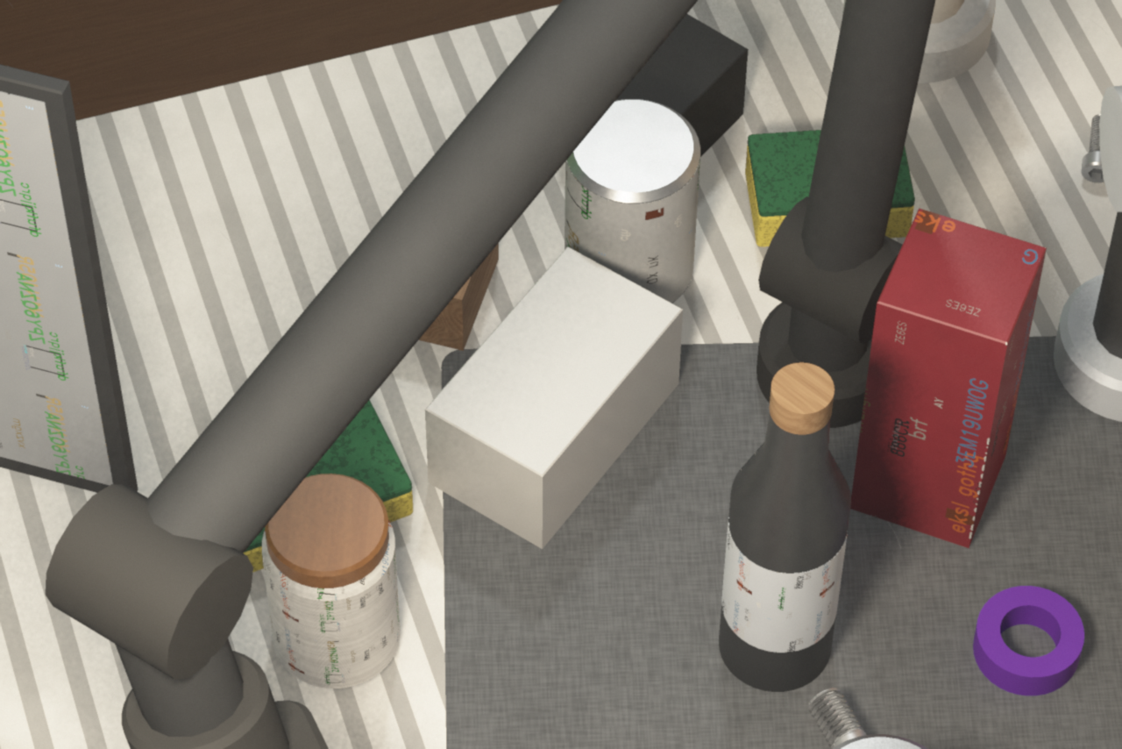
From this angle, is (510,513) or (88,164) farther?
(88,164)

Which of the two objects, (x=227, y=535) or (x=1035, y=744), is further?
(x=1035, y=744)

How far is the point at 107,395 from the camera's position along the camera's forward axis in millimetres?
1626

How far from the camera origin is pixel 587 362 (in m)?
1.819

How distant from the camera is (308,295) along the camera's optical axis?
1934 millimetres

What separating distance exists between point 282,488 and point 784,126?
2.282ft

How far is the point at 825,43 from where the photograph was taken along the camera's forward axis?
204.9 centimetres

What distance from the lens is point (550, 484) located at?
179.2cm

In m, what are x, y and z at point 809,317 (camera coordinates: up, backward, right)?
(0.030, -1.829, 0.134)

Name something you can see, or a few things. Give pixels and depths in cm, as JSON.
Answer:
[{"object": "can", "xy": [636, 196], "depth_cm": 183.8}]

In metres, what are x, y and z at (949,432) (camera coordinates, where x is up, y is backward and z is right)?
(-0.030, -1.760, 0.202)

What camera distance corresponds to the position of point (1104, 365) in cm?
186.4

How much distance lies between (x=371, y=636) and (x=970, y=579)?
328 millimetres

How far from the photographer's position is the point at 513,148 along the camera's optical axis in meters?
1.414

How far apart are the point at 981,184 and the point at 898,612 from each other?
0.302 meters

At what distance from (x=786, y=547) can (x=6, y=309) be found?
1.301ft

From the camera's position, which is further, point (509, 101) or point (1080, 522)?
point (1080, 522)

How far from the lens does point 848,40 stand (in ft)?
5.533
